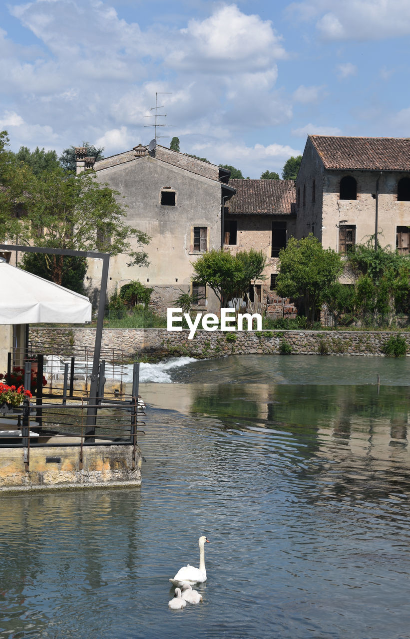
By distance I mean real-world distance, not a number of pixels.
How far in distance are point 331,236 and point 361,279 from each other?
11.6 ft

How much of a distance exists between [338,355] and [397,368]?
5.02 meters

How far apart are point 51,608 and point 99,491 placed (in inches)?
153

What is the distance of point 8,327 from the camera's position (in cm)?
1706

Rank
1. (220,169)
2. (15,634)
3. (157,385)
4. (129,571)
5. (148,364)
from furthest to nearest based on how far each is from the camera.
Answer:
(220,169) → (148,364) → (157,385) → (129,571) → (15,634)

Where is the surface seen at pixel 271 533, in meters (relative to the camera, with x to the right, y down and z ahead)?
(0.96, 3.08, 10.28)

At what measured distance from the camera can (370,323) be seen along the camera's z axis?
40.1 m

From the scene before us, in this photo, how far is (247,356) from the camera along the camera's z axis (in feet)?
120

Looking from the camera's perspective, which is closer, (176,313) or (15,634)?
(15,634)

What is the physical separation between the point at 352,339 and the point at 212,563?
2979 cm

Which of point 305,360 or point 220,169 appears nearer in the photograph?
point 305,360

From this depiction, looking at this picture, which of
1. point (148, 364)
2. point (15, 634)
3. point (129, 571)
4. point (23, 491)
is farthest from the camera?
point (148, 364)

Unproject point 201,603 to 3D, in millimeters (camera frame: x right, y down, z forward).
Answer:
(-39, 3194, 8031)

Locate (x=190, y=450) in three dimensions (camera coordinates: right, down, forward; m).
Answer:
(-0.33, 2.88, 15.78)

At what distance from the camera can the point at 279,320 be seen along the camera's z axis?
39750mm

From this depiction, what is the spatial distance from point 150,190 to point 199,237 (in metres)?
4.03

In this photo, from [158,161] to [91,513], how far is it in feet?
112

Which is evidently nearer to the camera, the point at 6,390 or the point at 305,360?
the point at 6,390

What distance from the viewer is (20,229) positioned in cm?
3722

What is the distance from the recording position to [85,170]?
3969cm

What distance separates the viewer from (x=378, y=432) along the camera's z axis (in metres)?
18.6

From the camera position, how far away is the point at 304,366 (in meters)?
33.2

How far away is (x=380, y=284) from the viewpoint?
40625 millimetres
